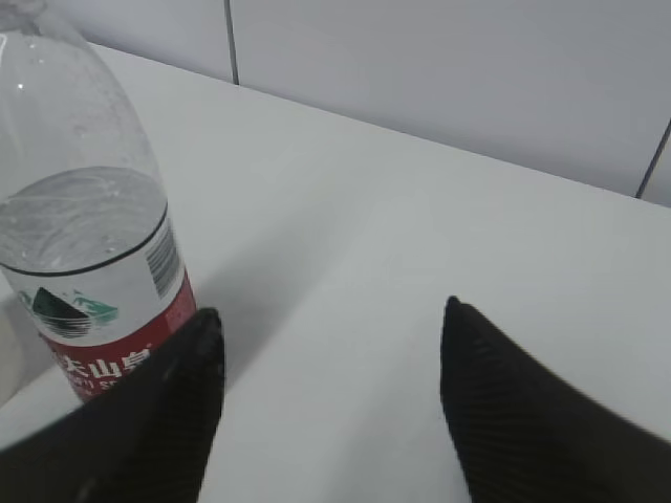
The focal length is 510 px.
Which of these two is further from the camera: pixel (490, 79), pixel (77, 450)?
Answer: pixel (490, 79)
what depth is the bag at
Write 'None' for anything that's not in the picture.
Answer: None
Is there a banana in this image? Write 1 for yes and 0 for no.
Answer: 0
